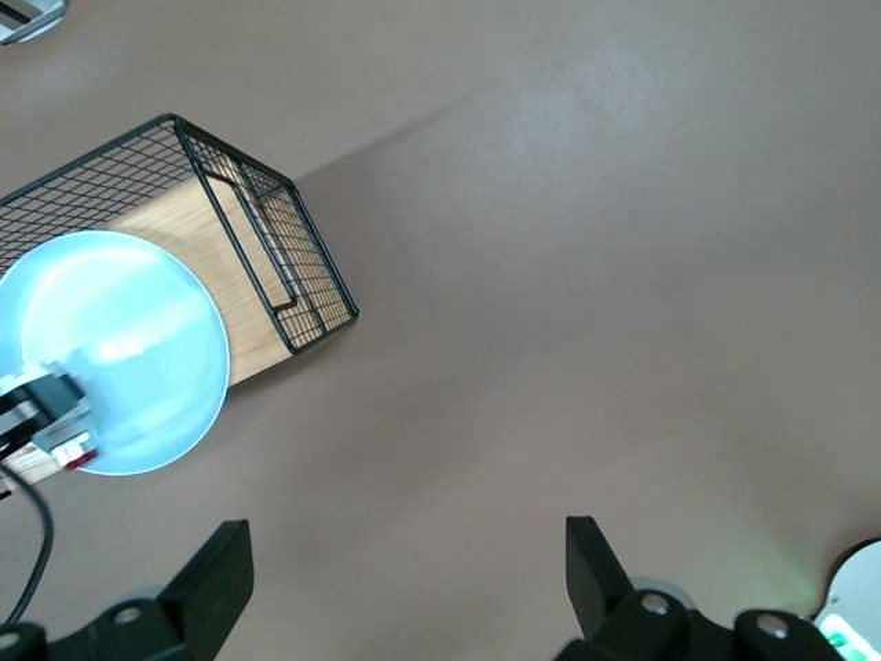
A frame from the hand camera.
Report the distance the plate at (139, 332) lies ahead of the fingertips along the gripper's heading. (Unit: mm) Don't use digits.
Two hundred forty-six millimetres.
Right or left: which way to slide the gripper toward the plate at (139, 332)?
Left.
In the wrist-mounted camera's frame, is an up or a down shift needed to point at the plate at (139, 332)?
Up.
